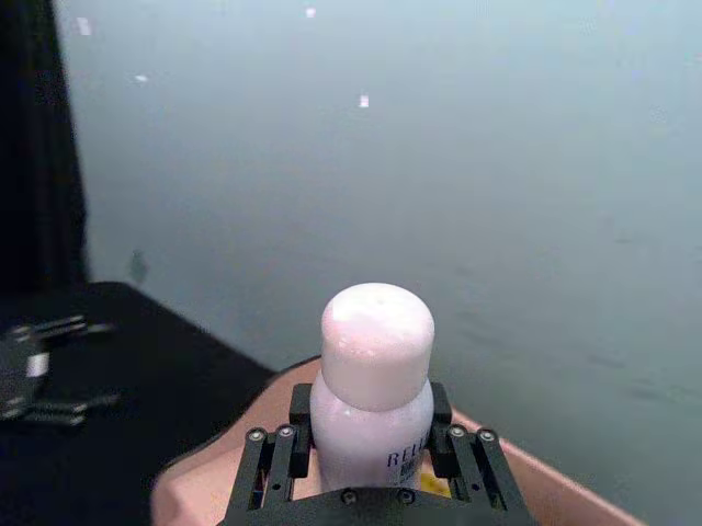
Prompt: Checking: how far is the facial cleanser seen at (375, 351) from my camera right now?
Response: The facial cleanser seen at (375, 351) sits about 11.7 cm away.

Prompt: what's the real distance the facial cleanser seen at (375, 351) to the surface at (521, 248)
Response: It comes to 28.6 cm.

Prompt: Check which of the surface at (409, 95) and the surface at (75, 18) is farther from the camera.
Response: The farther one is the surface at (75, 18).

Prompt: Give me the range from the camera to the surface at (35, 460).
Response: Close to 41.5 cm.

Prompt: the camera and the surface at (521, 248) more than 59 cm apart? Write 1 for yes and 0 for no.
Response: 0

